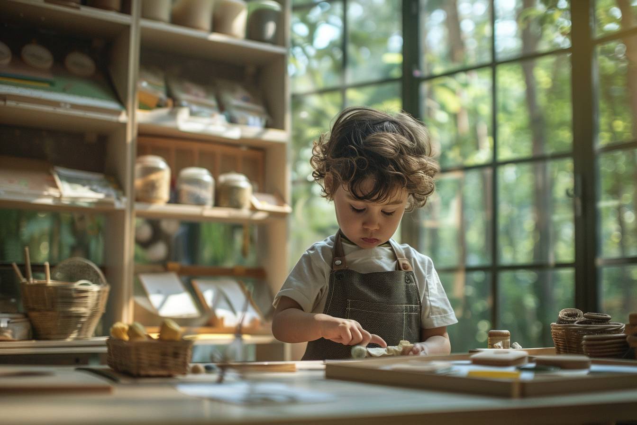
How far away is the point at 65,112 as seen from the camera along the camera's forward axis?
2375 millimetres

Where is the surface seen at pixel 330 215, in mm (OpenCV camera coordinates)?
(58, 12, 3191)

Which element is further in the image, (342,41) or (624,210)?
(342,41)

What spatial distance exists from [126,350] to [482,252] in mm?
2023

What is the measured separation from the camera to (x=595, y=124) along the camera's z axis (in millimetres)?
2420

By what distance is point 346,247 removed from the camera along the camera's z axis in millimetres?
1677

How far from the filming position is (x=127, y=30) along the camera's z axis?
2555mm

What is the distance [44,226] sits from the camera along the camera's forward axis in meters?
2.61

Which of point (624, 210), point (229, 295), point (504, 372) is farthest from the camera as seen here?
point (229, 295)

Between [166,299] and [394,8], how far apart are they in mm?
1633

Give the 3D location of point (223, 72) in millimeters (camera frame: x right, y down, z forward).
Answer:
(-436, -646, 3080)

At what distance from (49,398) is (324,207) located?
254 centimetres

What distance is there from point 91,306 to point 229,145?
1.03m

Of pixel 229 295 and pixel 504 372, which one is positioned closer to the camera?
pixel 504 372

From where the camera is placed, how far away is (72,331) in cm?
225

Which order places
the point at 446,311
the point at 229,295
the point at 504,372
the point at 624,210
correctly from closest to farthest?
the point at 504,372
the point at 446,311
the point at 624,210
the point at 229,295

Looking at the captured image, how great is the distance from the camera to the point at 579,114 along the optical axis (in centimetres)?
245

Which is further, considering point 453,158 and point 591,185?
point 453,158

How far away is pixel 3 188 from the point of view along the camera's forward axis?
7.47 feet

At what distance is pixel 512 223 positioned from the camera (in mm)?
2639

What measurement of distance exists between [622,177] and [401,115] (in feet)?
3.26

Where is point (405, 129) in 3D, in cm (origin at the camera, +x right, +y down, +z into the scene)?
(23, -22, 174)

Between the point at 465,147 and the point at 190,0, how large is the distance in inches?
50.4
